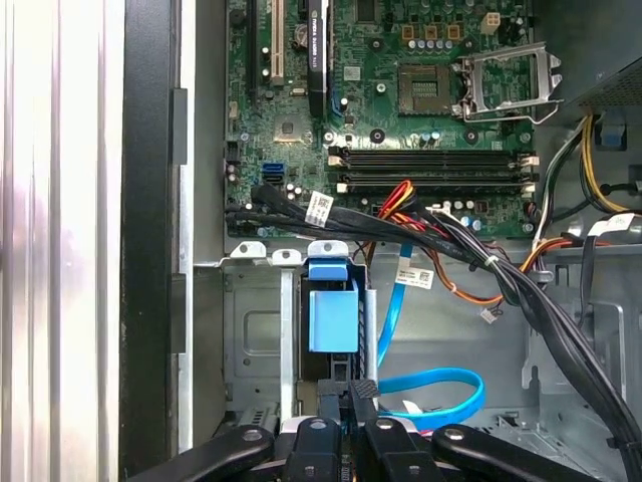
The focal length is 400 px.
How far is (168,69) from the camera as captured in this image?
0.519 ft

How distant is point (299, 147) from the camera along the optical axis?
0.317 meters

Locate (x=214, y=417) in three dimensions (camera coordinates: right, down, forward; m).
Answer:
(-0.072, 0.118, 0.272)

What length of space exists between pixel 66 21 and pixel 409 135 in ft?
1.013

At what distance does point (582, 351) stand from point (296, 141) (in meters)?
0.237

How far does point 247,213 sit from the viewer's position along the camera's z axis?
273 mm

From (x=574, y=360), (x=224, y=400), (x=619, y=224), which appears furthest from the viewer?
(x=224, y=400)

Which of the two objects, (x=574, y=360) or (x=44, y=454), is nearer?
(x=574, y=360)

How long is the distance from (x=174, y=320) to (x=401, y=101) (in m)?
0.249

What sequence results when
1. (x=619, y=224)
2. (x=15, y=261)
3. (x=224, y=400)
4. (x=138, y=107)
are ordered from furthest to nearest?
(x=15, y=261) > (x=224, y=400) > (x=619, y=224) > (x=138, y=107)

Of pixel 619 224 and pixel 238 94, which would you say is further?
pixel 238 94

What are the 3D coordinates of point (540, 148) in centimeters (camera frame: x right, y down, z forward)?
(18.3, -8.0, 32.6)

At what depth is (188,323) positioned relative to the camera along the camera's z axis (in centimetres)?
16.1

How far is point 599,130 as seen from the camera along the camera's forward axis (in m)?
0.327

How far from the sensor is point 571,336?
22.0 centimetres

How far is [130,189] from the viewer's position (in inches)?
6.15

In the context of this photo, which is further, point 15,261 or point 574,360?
point 15,261

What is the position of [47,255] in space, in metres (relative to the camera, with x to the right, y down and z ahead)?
(-0.228, 0.009, 0.332)

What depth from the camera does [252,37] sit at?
0.311m

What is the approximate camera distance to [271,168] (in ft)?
1.012

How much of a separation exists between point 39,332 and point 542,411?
0.415 meters

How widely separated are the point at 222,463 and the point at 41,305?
1.038 ft

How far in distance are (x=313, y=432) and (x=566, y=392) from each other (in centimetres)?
23.6
